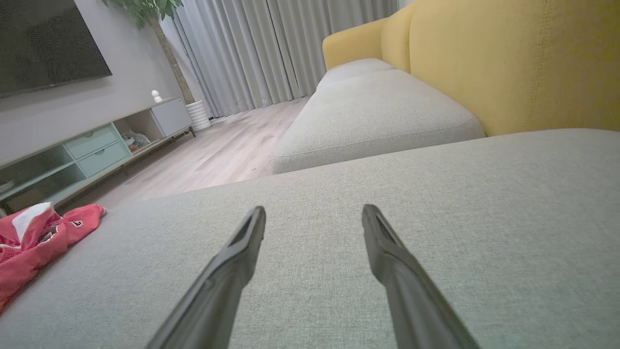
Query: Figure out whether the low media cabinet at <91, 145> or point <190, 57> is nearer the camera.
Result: low media cabinet at <91, 145>
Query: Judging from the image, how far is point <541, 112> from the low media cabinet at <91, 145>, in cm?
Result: 257.3
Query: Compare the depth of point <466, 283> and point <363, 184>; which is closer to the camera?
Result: point <466, 283>
